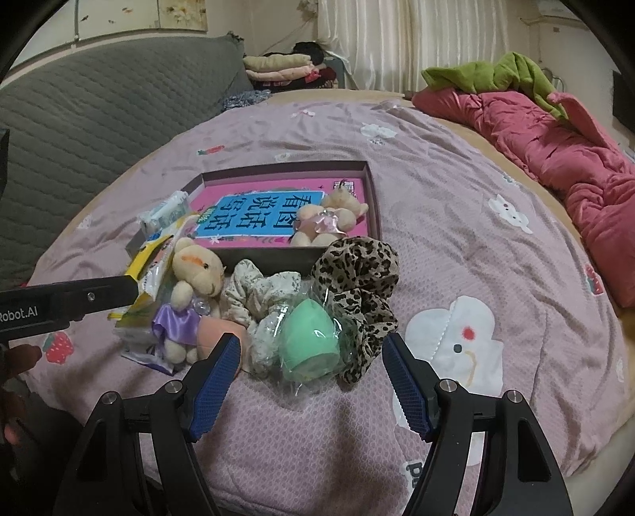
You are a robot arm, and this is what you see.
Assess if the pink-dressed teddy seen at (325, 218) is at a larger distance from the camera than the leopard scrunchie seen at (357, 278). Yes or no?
Yes.
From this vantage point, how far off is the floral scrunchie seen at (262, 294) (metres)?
0.182 m.
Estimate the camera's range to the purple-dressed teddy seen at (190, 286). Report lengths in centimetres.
Roughly 18.2 cm.
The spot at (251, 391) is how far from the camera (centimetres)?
Approximately 16.1 cm.
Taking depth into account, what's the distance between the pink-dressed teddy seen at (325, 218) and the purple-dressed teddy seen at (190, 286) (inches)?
Looks like 5.5 in.
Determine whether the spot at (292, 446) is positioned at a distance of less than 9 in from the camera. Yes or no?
Yes.
